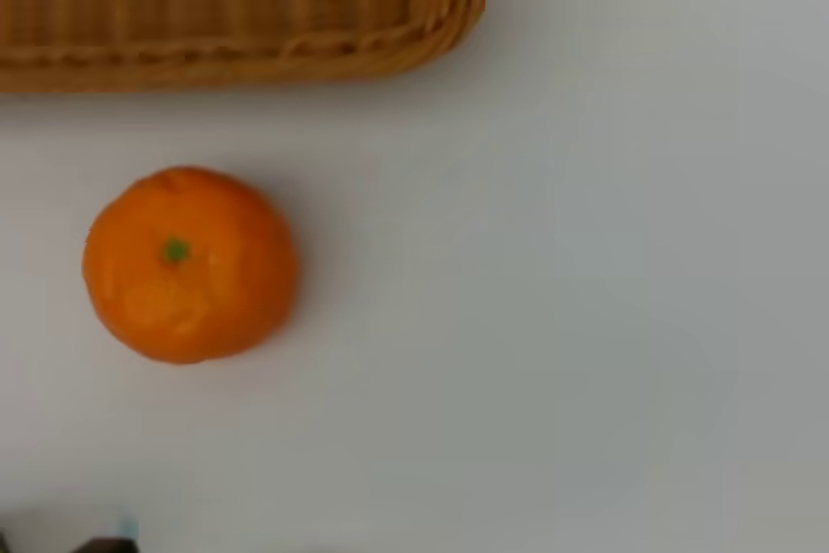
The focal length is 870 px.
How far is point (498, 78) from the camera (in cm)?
36.7
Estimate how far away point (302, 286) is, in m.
0.354
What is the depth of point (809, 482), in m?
0.339
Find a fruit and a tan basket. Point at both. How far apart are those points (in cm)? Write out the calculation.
Fruit: at (191, 259), depth ≈ 30.5 cm
Tan basket: at (104, 54), depth ≈ 30.2 cm
Offset in the image plane ≈ 7.6 cm
Depth offset = 30.5 − 30.2 = 0.3 cm
Straight-line distance = √(offset in the image plane² + depth offset²) = √(7.6² + 0.3²) = 7.6 cm
